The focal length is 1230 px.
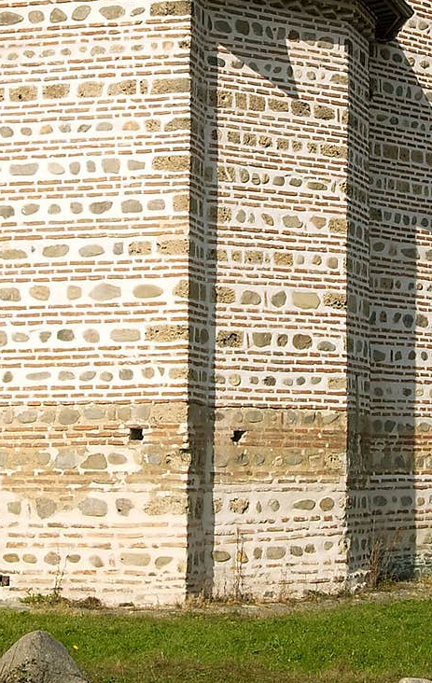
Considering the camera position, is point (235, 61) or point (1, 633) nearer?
point (1, 633)

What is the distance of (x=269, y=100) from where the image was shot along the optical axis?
10.3 metres

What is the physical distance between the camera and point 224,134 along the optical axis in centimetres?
1014

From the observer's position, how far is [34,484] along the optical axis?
9857 mm

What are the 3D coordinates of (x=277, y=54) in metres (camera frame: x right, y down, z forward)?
(0.53, -2.46, 10.41)

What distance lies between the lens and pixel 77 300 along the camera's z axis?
9830 mm

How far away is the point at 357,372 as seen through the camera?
10.8 meters

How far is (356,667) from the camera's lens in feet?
24.1

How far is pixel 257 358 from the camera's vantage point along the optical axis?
399 inches

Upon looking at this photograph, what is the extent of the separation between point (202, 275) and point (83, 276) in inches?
37.5

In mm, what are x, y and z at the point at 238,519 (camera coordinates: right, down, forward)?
(179, 1406, 9952)

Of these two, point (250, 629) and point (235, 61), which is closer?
point (250, 629)

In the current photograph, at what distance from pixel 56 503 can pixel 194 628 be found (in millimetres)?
1750

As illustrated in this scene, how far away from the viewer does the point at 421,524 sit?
11.6 metres

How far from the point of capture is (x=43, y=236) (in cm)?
995

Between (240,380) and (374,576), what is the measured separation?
2178 mm

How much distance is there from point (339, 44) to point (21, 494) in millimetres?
4701

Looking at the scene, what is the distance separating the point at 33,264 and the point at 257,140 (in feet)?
6.99

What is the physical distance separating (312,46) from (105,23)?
1.84m

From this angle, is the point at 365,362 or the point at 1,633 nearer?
the point at 1,633

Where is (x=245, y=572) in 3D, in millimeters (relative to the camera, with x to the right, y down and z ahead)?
(238, 1820, 9948)
